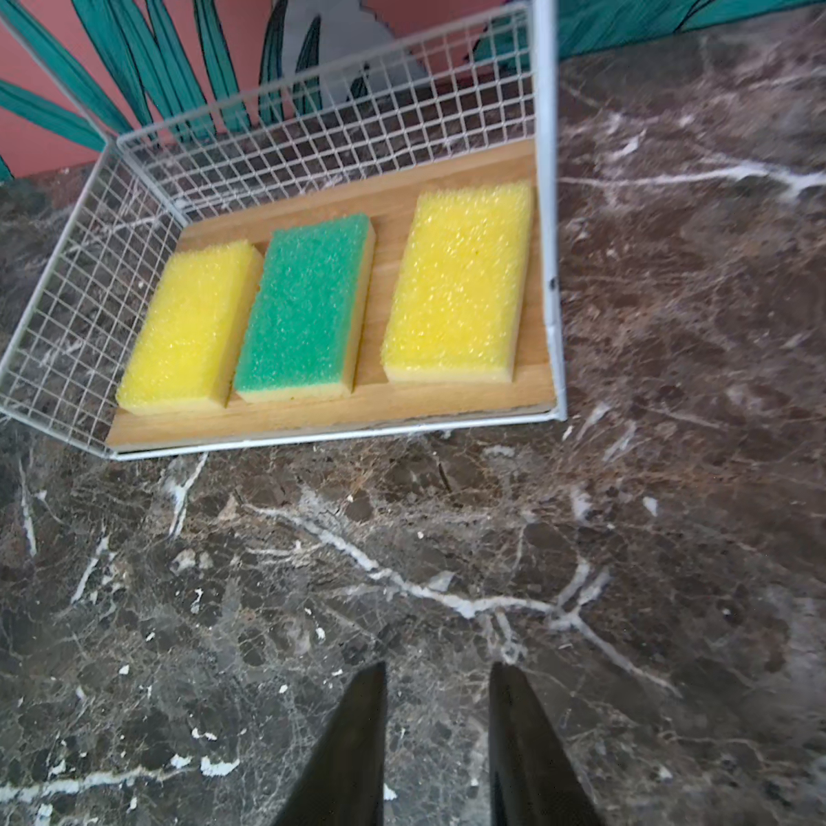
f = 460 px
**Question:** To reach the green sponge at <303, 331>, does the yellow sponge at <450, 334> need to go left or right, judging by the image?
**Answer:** left

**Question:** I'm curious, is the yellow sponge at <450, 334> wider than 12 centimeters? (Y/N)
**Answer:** N

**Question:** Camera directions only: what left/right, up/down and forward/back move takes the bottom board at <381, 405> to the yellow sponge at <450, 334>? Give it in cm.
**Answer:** right: 3.7 centimeters, up: 3.3 centimeters and back: 2.2 centimeters

